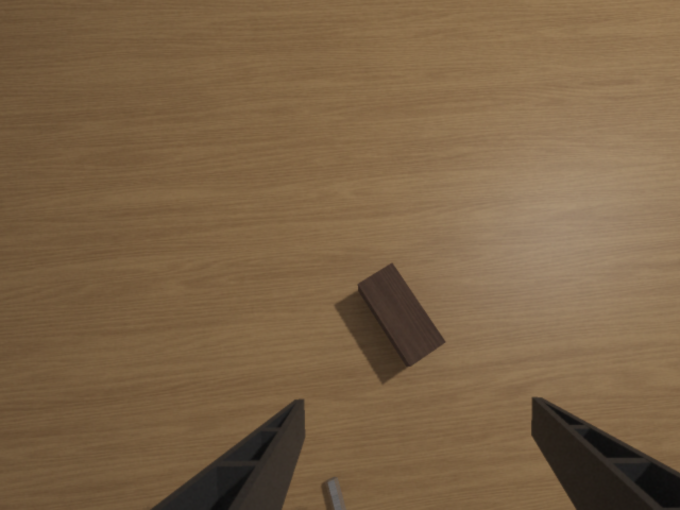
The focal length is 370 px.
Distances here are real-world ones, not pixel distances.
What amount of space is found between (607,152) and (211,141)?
1.034ft

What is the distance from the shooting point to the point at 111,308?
269 mm

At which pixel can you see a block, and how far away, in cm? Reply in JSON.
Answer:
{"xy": [400, 315], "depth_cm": 23.0}

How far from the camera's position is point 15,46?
0.341 meters

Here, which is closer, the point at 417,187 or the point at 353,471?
the point at 353,471

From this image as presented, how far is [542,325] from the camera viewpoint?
0.801 feet

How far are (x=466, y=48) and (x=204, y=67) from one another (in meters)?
0.224

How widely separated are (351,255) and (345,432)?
0.381 feet

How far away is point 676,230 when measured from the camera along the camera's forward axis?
10.11 inches

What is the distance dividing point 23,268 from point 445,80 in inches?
13.49

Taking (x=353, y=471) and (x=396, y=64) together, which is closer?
(x=353, y=471)

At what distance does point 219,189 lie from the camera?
29.1 cm

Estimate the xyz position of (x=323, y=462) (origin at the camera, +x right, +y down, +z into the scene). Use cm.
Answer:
(-0.9, 12.7, 23.1)

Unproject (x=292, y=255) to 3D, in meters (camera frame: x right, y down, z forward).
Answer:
(-0.033, 0.000, 0.272)

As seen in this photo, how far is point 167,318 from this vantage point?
0.868 feet

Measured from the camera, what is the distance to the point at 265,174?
29.2cm

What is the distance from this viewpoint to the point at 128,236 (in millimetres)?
284

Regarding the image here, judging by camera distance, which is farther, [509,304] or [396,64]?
[396,64]
